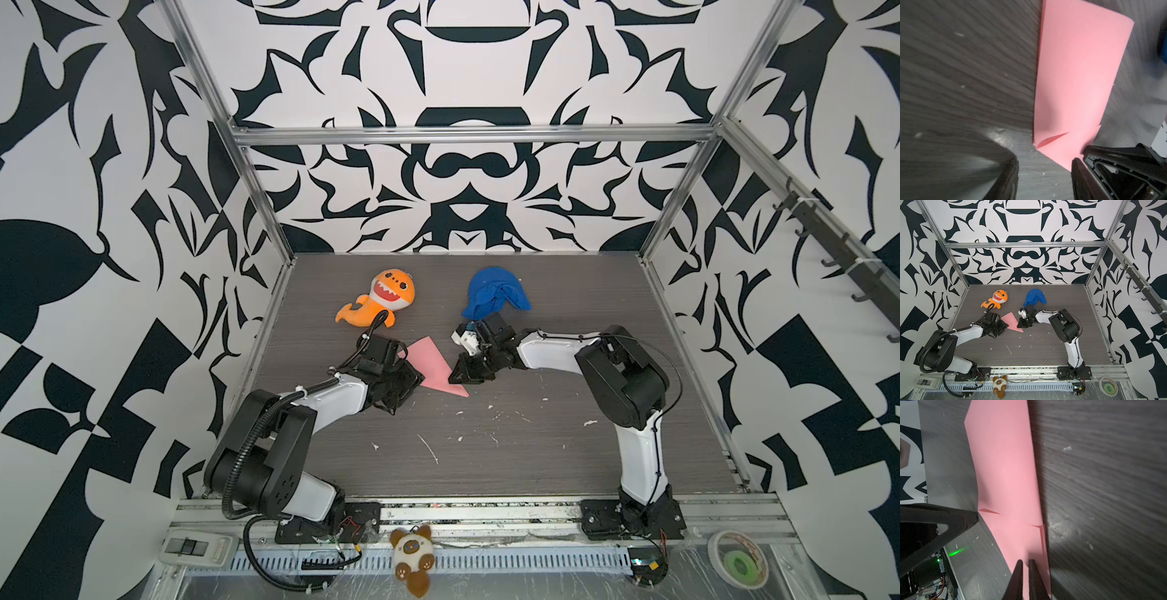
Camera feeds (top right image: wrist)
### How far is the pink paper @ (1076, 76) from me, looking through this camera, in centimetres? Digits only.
9.8

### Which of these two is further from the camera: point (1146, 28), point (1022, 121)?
point (1146, 28)

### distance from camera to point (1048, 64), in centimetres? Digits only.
8.3

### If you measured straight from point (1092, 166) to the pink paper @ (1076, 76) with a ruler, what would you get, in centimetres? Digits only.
11.2

